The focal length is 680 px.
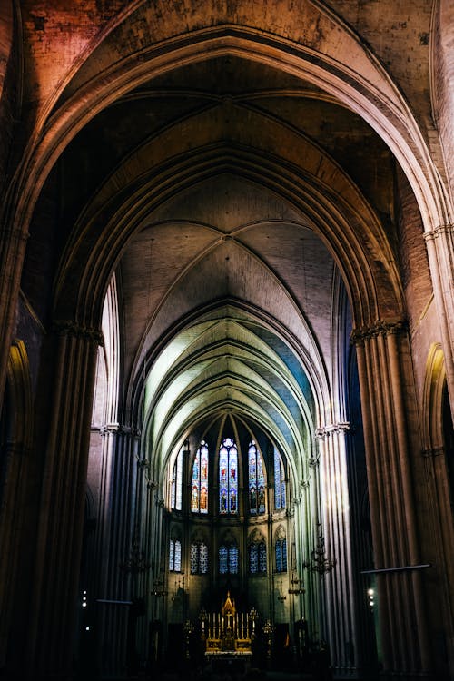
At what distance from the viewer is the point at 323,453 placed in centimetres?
2355

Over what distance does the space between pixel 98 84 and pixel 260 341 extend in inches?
657

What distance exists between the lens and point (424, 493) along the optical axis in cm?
1423

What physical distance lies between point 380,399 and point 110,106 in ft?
31.9

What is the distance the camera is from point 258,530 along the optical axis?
39.9m

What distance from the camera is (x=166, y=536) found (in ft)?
122

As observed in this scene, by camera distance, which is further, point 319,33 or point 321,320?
point 321,320

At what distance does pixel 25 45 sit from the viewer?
42.6 ft

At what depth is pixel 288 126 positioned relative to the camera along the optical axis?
1753 centimetres

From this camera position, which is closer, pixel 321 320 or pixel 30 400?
pixel 30 400

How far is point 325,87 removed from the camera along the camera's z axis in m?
14.3

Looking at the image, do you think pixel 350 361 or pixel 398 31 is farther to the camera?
pixel 350 361

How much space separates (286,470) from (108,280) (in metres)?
24.1

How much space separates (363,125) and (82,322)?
8.58 m

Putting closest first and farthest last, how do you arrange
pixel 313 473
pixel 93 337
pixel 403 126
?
pixel 403 126
pixel 93 337
pixel 313 473

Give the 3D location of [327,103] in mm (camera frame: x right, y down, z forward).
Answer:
(2514, -5951, 16969)

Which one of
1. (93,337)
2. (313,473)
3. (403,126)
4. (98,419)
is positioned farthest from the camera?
(313,473)

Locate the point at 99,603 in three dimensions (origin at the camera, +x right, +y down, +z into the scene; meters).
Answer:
(-3.74, 7.71, 19.86)

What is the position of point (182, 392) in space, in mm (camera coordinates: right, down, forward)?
(-2148, 2547, 33031)

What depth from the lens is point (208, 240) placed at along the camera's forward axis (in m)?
22.8

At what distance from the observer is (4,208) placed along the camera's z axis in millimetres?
11969

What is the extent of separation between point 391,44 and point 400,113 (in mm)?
1522

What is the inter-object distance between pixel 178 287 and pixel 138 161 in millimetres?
7101
